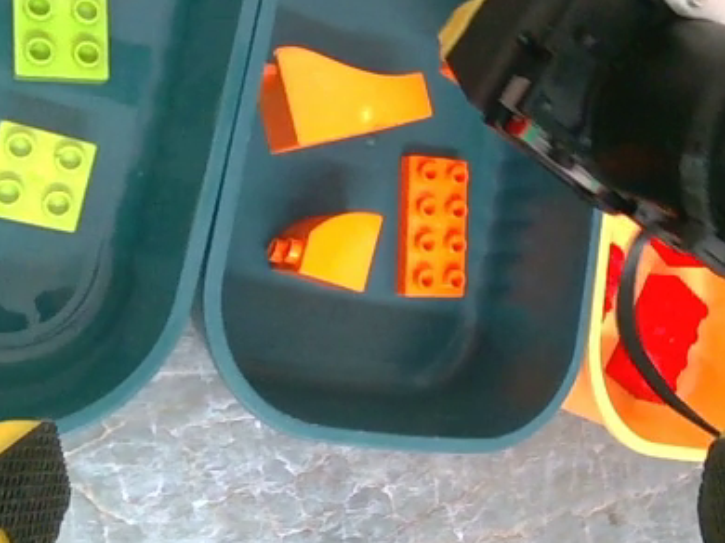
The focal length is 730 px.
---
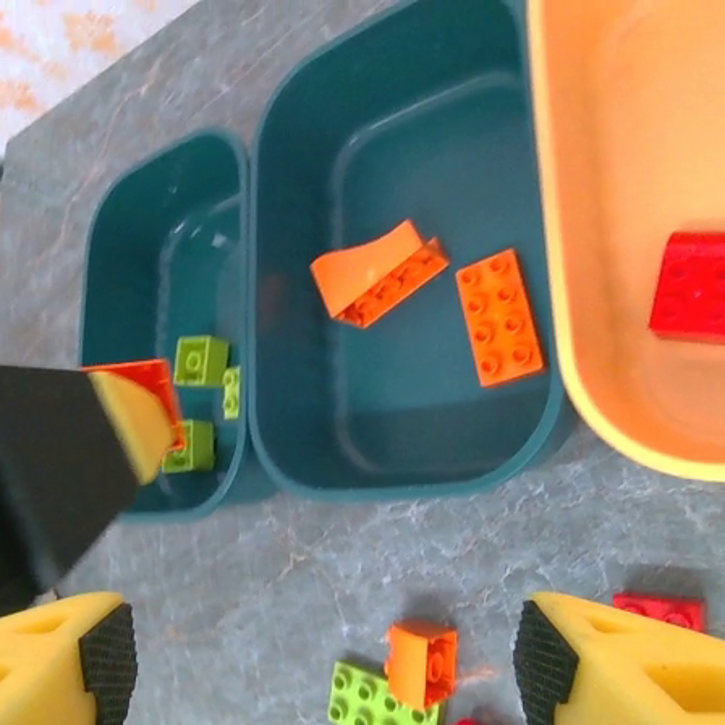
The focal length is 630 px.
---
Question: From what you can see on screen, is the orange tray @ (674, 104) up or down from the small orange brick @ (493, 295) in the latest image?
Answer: up

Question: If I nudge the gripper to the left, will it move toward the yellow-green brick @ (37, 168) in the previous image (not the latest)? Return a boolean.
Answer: true

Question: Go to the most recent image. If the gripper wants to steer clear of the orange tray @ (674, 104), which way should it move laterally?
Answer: left

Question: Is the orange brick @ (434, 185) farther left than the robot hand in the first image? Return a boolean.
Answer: false

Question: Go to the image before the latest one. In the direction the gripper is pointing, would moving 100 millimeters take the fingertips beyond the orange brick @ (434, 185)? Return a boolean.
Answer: false

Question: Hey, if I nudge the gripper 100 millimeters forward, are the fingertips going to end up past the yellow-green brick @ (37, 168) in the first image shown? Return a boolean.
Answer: false

